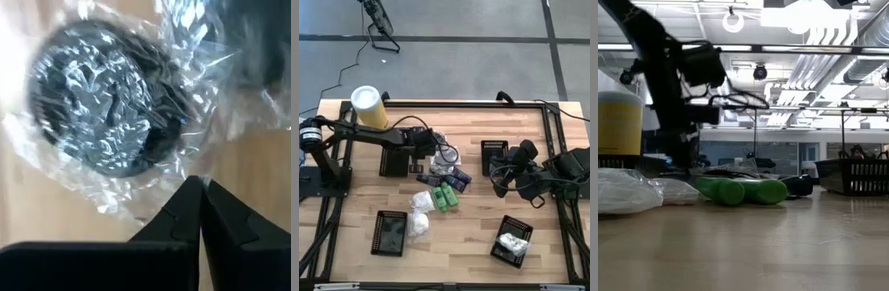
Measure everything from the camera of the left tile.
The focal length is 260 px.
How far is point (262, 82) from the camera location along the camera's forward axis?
0.335 feet

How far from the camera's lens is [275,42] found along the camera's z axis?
9.3 centimetres

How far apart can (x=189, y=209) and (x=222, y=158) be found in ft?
0.17

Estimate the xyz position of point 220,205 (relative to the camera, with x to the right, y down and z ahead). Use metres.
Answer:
(0.022, 0.018, 0.076)

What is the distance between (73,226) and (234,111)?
0.12m

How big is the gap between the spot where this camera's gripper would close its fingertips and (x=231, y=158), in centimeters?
2.5

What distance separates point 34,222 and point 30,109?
73 mm

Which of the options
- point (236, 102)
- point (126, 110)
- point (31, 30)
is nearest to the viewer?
point (236, 102)

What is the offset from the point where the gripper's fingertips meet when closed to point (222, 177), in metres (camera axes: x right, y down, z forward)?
(0.014, -0.005, 0.014)

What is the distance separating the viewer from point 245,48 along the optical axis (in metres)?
0.10

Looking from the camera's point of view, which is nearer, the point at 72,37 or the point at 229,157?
the point at 229,157

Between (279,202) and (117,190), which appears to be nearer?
(279,202)

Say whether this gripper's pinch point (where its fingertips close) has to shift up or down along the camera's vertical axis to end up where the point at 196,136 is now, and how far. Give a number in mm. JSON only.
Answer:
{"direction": "up", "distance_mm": 24}

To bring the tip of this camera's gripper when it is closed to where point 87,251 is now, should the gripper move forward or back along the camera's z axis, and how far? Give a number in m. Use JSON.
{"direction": "back", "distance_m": 0.072}

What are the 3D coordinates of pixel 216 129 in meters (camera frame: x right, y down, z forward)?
(0.033, -0.008, 0.118)

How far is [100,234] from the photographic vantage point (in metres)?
0.15

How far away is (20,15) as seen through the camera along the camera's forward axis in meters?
0.17

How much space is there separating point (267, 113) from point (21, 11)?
155 mm

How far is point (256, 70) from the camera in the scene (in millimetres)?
101

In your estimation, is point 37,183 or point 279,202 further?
point 37,183

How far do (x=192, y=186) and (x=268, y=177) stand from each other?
4.4 centimetres

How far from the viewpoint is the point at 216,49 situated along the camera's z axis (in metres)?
0.11

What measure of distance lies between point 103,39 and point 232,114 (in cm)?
7.3

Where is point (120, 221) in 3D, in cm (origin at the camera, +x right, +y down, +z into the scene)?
(-1.4, 4.3, 14.8)

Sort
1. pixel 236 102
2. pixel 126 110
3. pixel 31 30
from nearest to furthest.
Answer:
pixel 236 102 < pixel 126 110 < pixel 31 30

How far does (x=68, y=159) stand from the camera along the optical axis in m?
0.15

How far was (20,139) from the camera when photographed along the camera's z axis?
0.565 ft
